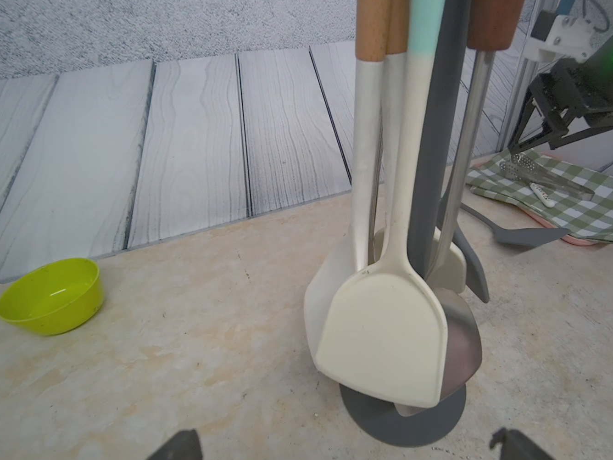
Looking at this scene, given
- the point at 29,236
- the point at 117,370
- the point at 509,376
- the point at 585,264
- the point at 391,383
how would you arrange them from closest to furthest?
the point at 391,383, the point at 509,376, the point at 117,370, the point at 585,264, the point at 29,236

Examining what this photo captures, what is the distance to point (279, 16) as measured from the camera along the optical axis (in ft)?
1.755

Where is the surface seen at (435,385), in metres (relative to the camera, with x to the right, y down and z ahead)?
(0.090, 0.101, 0.197)

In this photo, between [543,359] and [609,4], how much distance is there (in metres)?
0.640

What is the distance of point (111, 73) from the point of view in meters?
0.490

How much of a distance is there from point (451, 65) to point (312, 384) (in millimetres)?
297

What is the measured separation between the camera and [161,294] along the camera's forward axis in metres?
0.456

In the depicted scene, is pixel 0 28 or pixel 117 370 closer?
pixel 117 370

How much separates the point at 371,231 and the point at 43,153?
0.503 meters

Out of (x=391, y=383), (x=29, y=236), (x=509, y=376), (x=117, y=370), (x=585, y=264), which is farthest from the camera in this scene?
(x=29, y=236)

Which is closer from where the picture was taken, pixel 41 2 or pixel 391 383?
pixel 391 383

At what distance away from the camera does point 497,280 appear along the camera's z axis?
1.362 ft

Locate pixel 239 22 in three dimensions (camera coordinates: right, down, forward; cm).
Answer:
(-9.8, -29.5, 52.3)

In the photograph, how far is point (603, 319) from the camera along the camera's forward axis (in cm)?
34.8

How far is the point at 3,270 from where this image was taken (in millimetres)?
513

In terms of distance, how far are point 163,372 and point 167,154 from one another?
0.332 metres

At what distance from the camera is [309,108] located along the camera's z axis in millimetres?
599

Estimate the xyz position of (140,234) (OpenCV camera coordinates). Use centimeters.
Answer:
(-28.3, 1.2, 57.1)

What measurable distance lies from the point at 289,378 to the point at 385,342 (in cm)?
16.6

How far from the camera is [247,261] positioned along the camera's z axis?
0.497 metres

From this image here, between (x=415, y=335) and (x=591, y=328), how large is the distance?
31.6cm

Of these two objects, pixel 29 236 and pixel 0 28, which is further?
pixel 29 236

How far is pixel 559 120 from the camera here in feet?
1.103
